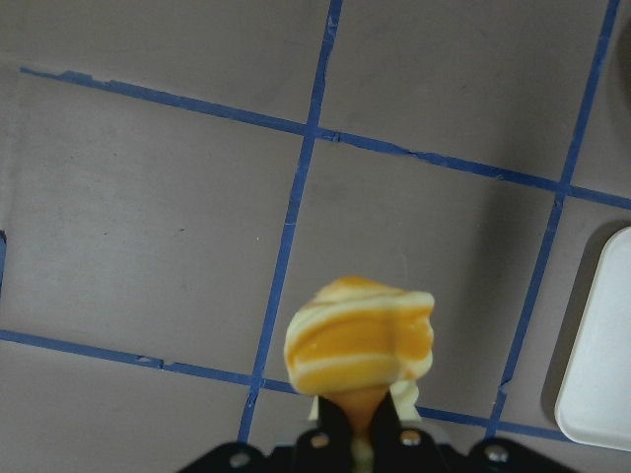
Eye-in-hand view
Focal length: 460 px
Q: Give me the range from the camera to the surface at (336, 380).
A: Around 13.6 cm.
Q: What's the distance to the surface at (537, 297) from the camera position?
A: Approximately 43.7 cm.
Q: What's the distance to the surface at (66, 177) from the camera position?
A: About 40.0 cm.
